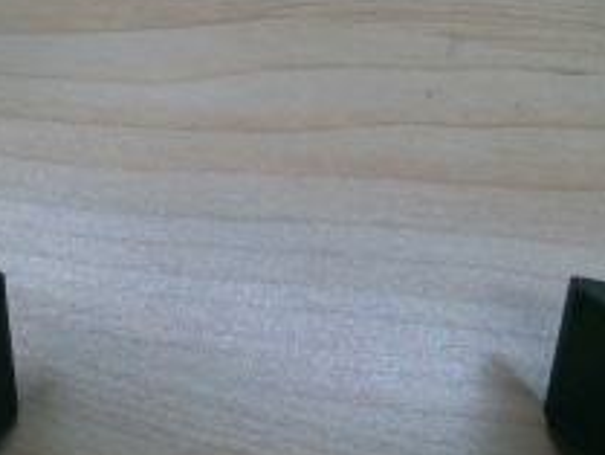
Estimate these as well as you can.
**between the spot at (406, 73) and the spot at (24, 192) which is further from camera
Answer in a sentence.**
Of the spot at (406, 73) and the spot at (24, 192), the one farther from the camera is the spot at (406, 73).

